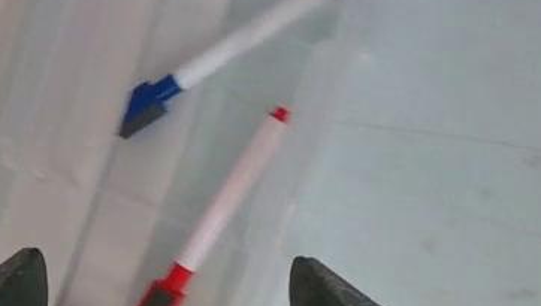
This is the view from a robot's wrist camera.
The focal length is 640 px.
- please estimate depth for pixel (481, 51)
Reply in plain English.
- Pixel (481, 51) has a depth from the camera of 0.253m.
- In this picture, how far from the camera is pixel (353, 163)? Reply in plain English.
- The image puts pixel (353, 163) at a depth of 0.256m.
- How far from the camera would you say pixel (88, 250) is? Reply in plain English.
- In this image, the depth of pixel (88, 250) is roughly 0.273m.
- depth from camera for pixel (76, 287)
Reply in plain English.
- The estimated depth of pixel (76, 287) from the camera is 0.270m.
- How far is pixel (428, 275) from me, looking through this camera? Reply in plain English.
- The estimated depth of pixel (428, 275) from the camera is 0.245m.
